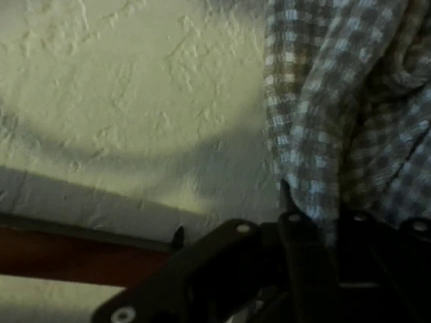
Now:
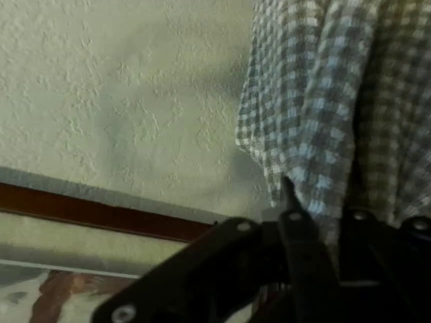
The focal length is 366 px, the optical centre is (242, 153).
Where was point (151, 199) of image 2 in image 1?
[50, 171]
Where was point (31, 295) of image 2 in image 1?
out of view
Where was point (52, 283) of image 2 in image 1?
out of view
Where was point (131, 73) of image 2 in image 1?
out of view
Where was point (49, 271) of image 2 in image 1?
out of view
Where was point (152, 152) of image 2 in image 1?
[64, 75]
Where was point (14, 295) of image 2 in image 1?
out of view
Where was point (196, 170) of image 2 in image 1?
[153, 124]
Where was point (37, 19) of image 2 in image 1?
out of view
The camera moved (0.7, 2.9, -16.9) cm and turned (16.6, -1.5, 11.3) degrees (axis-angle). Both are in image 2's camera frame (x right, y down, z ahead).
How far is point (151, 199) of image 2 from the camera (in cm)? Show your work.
Match in image 1: (50, 171)
Lens distortion: small
Without the rotation = (50, 171) rotated by (-16.6, 1.5, -11.3) degrees = (67, 320)
Disparity in y = 320 - 199 = 121 px
Pixels from centre = 320 - 153 = 167 px
Depth = (focal length · move down - pixels from centre · move ahead) / disparity = (366 · 2.9 - 167 · (-16.9)) / 121 = (1061.4 - (-2822.3)) / 121 = 3883.7 / 121 = 32.1 cm
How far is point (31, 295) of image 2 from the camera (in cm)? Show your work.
Match in image 1: out of view, so can't triangulate
Depth by eye ≈ 27.1 cm
